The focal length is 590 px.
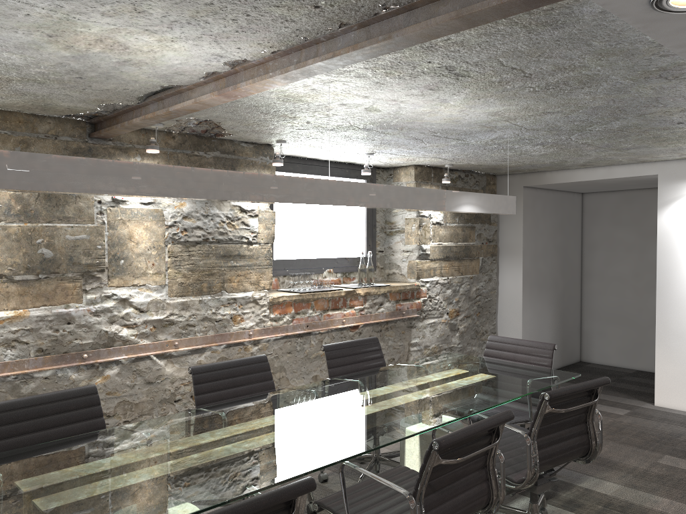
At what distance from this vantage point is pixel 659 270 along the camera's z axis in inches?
204

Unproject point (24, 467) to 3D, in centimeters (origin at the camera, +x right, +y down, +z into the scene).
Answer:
(-108, 71, 201)

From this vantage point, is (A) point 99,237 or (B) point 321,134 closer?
(A) point 99,237

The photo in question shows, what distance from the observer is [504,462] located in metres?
2.31

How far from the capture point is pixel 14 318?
3.11 metres

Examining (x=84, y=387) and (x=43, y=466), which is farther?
(x=84, y=387)

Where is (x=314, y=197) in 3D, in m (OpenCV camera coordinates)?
(-0.12, -0.25, 2.52)

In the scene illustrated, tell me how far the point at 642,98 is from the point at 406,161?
2.49 meters

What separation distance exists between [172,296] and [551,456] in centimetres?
237

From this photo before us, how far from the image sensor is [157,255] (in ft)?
12.0

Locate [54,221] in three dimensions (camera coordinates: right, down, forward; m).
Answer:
(-1.58, -0.20, 3.25)

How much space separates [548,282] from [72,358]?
16.3ft

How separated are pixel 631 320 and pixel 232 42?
6.08 meters

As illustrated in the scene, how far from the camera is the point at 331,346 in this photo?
3.62m

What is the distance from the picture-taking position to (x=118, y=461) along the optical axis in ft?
6.77

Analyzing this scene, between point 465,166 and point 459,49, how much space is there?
355cm

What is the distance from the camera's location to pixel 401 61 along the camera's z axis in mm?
2236

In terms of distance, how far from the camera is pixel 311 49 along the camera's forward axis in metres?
2.03

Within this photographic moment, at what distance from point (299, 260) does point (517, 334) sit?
2.65 metres

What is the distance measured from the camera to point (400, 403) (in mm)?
2787

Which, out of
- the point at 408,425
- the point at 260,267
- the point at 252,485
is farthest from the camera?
the point at 260,267

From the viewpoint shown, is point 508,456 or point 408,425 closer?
point 408,425

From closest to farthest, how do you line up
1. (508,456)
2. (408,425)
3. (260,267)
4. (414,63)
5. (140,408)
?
(414,63)
(408,425)
(508,456)
(140,408)
(260,267)
